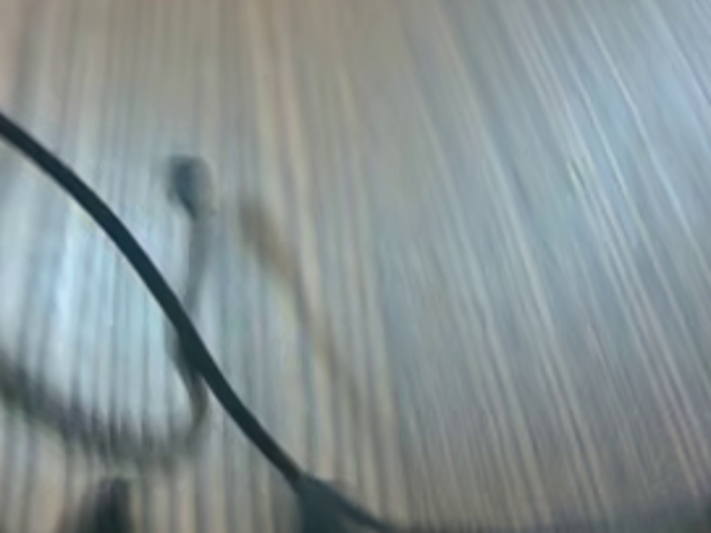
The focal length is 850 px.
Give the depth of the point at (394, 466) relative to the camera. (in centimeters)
20.4 centimeters.
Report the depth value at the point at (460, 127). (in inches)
9.3 inches.
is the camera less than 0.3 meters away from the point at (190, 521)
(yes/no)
Yes.
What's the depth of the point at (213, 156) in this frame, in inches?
10.2 inches.
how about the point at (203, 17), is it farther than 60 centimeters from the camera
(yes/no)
No.
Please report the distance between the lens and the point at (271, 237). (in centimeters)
24.0 centimeters.
